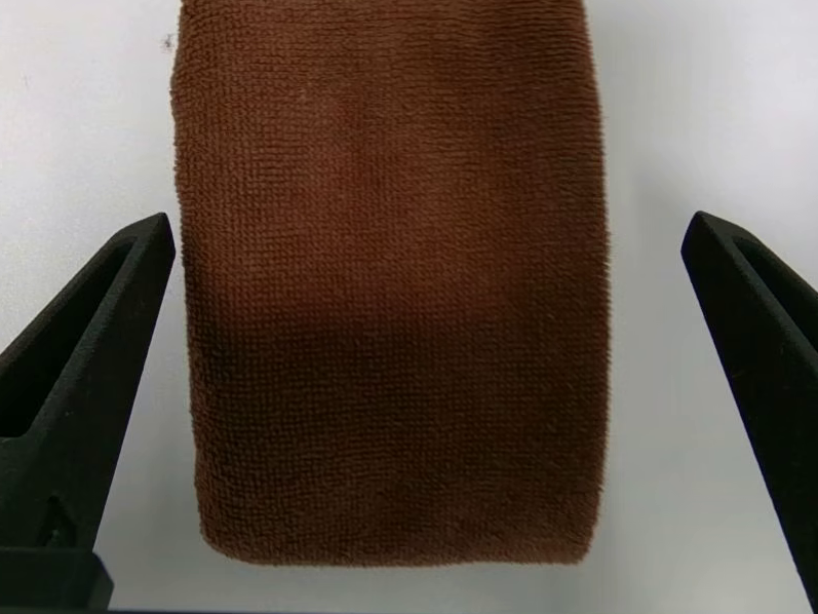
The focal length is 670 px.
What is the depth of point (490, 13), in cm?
13.0
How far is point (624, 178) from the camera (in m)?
0.181
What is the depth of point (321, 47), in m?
0.126
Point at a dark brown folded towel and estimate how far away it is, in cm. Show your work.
Pixel: (388, 147)
Endpoints: (182, 259), (609, 249)
Size in pixels = √((609 - 182)² + (259 - 249)²) = 427 px
Real size ≈ 8.0 cm
Depth = focal length × real size / size in pixels = 670 × 8.0 / 427 = 12.6 cm
